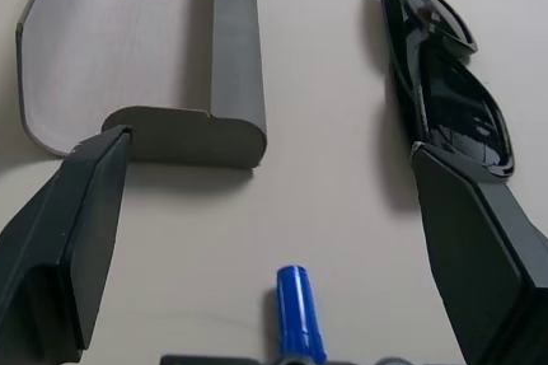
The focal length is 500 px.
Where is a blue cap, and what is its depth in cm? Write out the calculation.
Position in the image: (299, 337)
Edge pixels: (279, 321), (315, 313)
Size in the image = sqrt((315 - 279)^2 + (321 - 313)^2) = 37 px
Physical size ≈ 1.1 cm
Depth = focal length * physical size / size in the image = 500 * 1.1 / 37 = 14.9 cm
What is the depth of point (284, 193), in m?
0.19
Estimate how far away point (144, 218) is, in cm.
17.4
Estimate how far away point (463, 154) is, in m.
0.20
